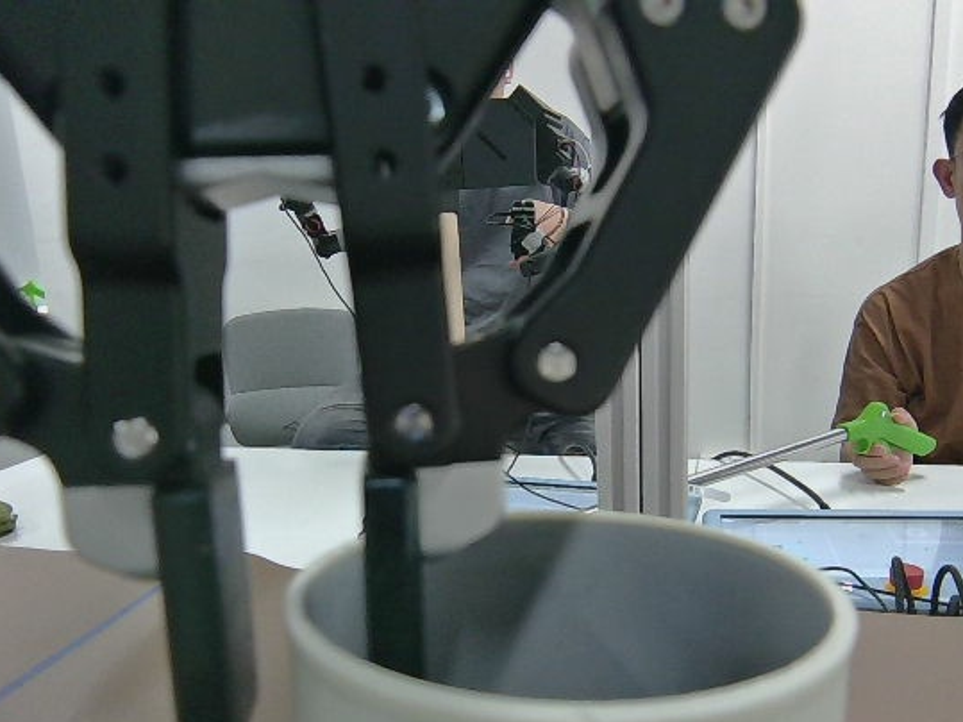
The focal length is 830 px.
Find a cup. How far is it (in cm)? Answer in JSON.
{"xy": [554, 624], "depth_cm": 17.1}
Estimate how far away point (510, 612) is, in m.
0.171
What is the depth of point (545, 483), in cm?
113.9
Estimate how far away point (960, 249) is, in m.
1.366
